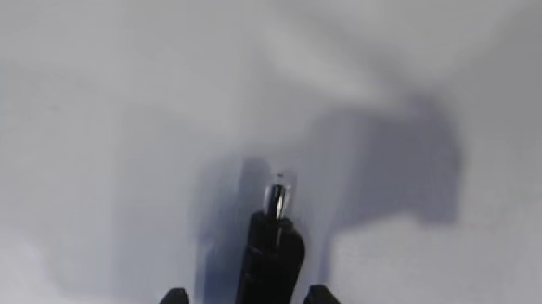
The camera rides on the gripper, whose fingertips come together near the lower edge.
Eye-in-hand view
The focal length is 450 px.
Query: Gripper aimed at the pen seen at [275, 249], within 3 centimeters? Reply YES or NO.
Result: YES
